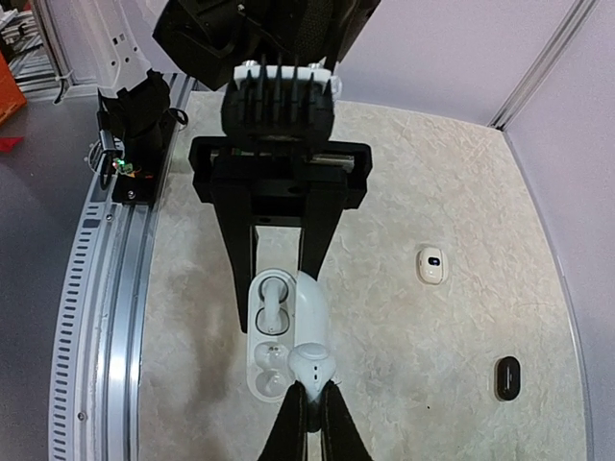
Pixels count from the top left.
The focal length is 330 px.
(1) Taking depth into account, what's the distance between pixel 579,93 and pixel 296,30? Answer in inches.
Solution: About 25.6 inches.
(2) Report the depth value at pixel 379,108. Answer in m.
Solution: About 0.623 metres.
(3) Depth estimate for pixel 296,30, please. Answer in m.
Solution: About 0.159 metres.
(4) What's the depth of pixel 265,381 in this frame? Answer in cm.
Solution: About 14.2 centimetres.
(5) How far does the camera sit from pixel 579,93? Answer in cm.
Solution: About 46.2 centimetres.
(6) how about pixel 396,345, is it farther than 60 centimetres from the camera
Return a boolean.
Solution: False
